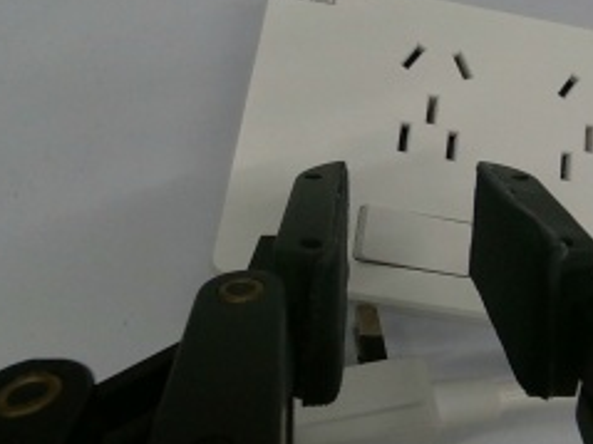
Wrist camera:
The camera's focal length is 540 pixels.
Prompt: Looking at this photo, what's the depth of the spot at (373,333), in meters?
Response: about 0.135 m

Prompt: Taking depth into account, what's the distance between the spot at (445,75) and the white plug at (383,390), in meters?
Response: about 0.082 m

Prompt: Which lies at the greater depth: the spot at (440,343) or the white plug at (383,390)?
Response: the spot at (440,343)

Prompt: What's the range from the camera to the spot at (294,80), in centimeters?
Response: about 14.1 cm

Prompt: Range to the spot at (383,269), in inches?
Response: about 5.2 in

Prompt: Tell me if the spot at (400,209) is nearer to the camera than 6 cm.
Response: nope

